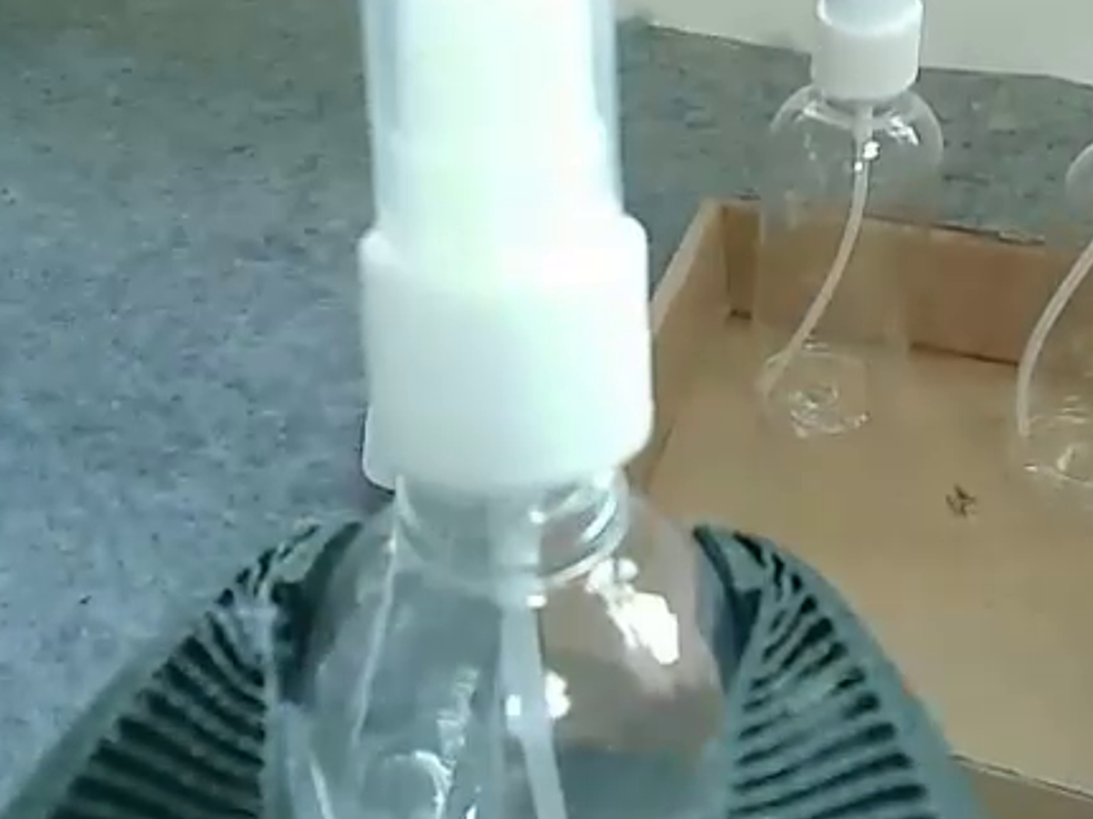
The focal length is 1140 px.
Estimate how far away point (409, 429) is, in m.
0.087
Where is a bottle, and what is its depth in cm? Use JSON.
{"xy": [850, 176], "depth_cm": 25.9}
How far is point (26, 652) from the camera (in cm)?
27.2
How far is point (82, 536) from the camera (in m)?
0.299
